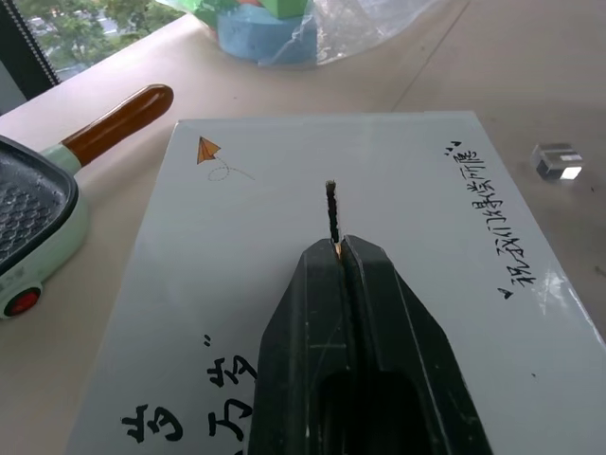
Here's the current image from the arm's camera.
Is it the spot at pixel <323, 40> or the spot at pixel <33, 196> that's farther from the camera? the spot at pixel <323, 40>
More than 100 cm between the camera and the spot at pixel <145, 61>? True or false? false
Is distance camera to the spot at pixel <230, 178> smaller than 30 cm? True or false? true
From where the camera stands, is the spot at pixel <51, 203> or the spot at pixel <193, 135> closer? the spot at pixel <193, 135>
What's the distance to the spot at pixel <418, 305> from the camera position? 6.8 cm
